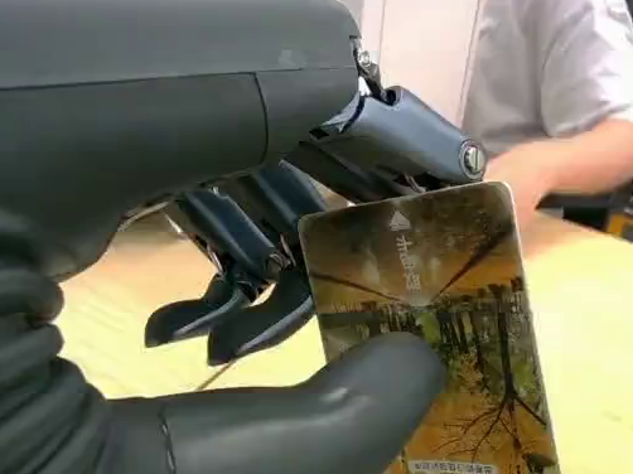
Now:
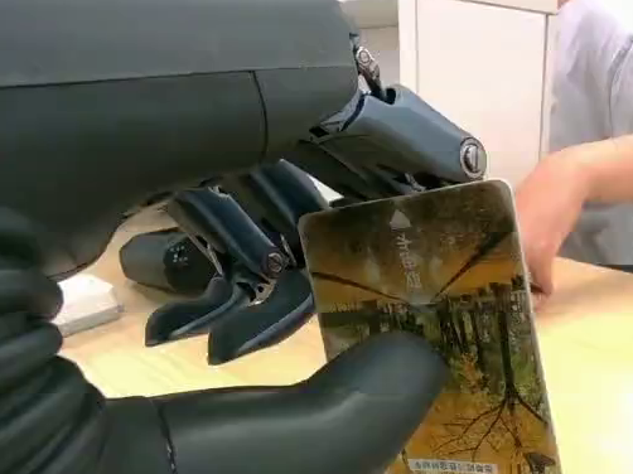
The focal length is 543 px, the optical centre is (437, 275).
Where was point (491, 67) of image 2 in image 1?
[437, 15]
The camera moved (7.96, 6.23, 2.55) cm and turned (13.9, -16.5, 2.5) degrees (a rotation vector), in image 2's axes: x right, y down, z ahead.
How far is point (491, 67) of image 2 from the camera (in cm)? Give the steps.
Match in image 1: (437, 15)
Lens distortion: small
Corrected for the turn = (437, 15) rotated by (-13.9, 16.5, -2.5) degrees = (584, 154)
Parallax in x = 584 - 491 = 93 px
Pixels from centre = 584 - 437 = 147 px
Depth = (focal length * move right - pixels from centre * move ahead) / parallax = (543 * 7.96 - 147 * 2.55) / 93 = (4322.28 - 374.85) / 93 = 3947.43 / 93 = 42.4 cm
